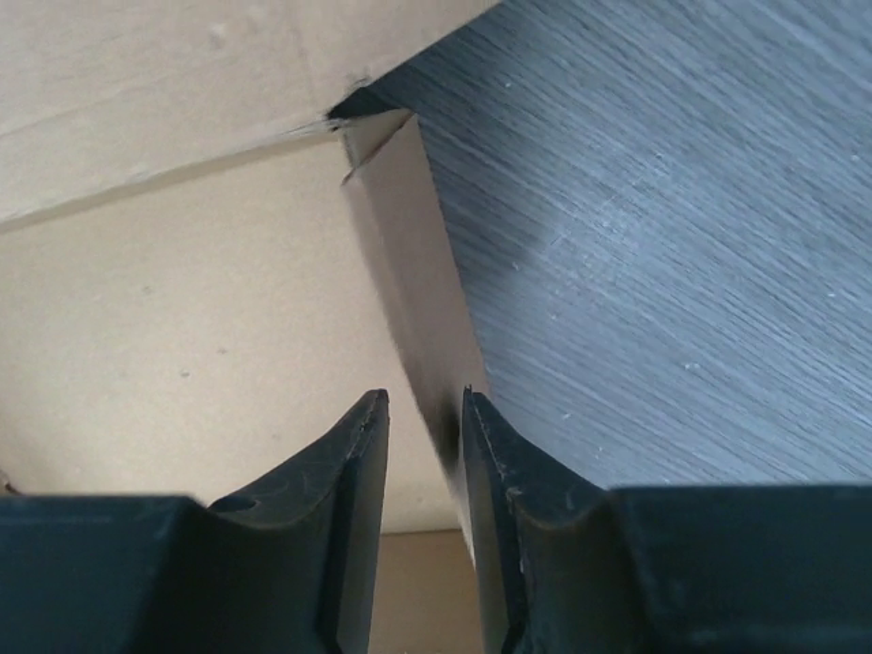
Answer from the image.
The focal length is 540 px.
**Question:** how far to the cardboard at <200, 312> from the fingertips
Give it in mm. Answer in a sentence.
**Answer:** I estimate 101 millimetres.

